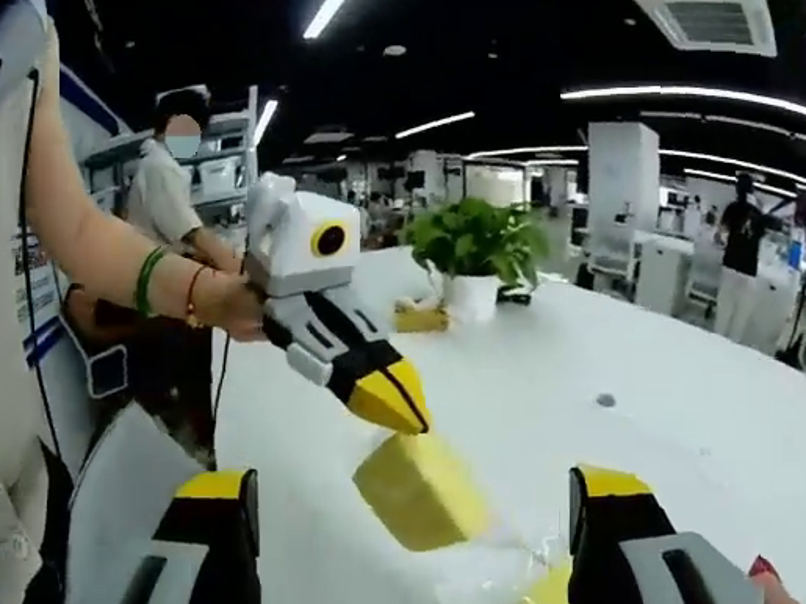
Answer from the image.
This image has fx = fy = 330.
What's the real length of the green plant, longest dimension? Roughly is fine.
~368 mm

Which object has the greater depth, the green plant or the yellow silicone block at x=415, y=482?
the green plant

